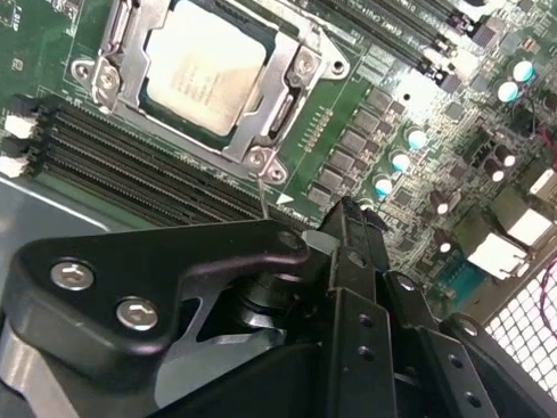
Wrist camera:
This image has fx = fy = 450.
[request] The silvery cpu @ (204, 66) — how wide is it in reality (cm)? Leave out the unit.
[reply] 4.8
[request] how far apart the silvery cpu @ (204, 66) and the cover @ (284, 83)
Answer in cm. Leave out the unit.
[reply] 3.3
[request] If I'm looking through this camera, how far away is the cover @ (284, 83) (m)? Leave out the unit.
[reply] 0.187
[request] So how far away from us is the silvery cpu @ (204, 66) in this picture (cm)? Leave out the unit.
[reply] 18.2
